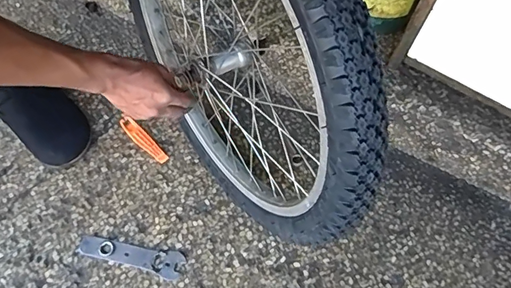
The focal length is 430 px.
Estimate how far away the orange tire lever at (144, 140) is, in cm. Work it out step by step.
Edge pixels: (121, 118), (165, 162)
Physical span parallel to the image plane ≈ 10.9 cm
Apparent span = √((165 − 121)² + (162 − 118)²) = 62 px
Distance = focal length × physical span / apparent span = 430 × 10.9 / 62 = 75.6 cm
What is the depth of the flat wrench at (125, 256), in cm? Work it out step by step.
Edge pixels: (79, 243), (186, 262)
Physical span parallel to the image plane ≈ 16.7 cm
Apparent span = √((186 − 79)² + (262 − 243)²) = 109 px
Distance = focal length × physical span / apparent span = 430 × 16.7 / 109 = 65.9 cm
